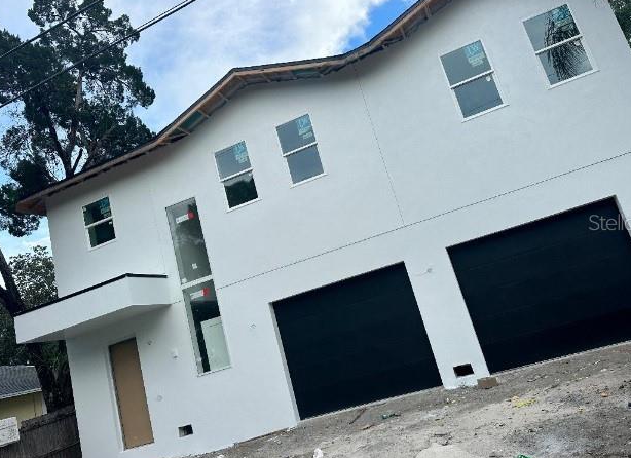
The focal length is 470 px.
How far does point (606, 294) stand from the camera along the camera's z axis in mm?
8459

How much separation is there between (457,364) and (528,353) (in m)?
1.32

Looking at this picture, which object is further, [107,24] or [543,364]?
[107,24]

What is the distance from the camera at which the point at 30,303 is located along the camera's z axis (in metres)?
23.6

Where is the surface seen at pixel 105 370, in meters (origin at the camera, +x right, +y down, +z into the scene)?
(-5.19, 3.49, 11.66)

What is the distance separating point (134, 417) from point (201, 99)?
7824 millimetres

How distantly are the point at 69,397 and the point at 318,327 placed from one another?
1157 centimetres

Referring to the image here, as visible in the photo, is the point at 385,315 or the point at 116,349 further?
the point at 116,349

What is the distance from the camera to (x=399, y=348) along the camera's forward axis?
951cm

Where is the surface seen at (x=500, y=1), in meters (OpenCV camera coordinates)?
(3.83, -4.70, 9.50)

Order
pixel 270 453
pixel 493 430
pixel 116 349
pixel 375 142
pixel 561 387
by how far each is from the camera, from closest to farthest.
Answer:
pixel 493 430 → pixel 561 387 → pixel 270 453 → pixel 375 142 → pixel 116 349

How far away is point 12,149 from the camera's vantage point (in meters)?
16.8

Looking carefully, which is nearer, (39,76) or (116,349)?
(116,349)

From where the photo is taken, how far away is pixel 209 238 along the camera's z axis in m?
11.3

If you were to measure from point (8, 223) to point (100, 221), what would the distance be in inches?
239

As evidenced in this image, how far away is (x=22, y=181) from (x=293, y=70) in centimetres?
1099

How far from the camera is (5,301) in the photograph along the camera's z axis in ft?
52.2

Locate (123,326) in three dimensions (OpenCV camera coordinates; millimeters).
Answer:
(-4756, 2409, 11683)

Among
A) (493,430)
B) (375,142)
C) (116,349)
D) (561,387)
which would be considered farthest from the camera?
(116,349)

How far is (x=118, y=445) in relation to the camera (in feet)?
36.9

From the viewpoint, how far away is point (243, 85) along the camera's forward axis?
11.2 meters

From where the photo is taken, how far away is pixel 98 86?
18.8 metres

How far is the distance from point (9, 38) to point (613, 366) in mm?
19836
